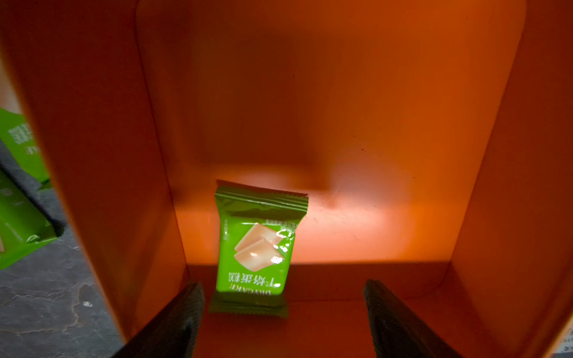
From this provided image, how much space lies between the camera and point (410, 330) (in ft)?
0.212

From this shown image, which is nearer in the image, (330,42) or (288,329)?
(330,42)

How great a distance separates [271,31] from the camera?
95mm

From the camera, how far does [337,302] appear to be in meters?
0.152

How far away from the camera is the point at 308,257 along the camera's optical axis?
139 mm

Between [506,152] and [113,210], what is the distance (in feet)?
0.602

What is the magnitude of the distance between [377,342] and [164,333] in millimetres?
83

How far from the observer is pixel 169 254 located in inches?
4.73

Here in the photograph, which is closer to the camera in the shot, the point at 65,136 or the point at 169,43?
the point at 65,136

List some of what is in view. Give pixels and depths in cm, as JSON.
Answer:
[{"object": "box", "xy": [387, 108], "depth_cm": 10.7}]

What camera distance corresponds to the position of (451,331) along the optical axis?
12.5cm

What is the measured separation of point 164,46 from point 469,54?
0.487 ft

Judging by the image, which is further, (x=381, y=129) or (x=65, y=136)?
(x=381, y=129)

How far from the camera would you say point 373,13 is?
0.093 meters

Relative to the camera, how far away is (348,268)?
14.2 cm

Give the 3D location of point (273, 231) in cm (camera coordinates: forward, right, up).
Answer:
(11.5, -0.6, -2.9)

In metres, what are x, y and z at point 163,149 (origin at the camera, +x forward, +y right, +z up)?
(0.114, -0.068, 0.015)
